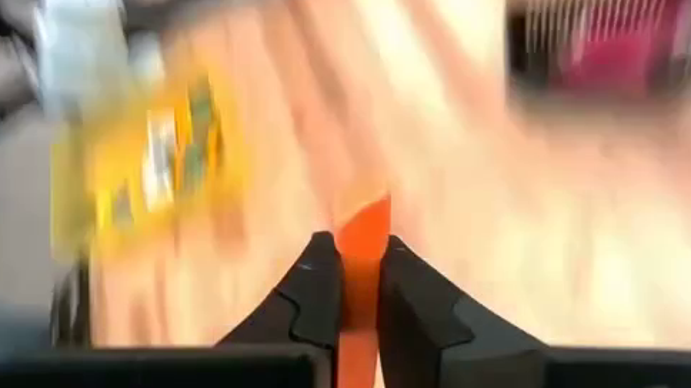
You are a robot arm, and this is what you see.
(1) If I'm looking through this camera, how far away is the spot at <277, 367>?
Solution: 3.5 centimeters
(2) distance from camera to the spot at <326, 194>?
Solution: 50.4 centimeters
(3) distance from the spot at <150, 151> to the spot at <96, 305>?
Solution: 20.3 centimeters
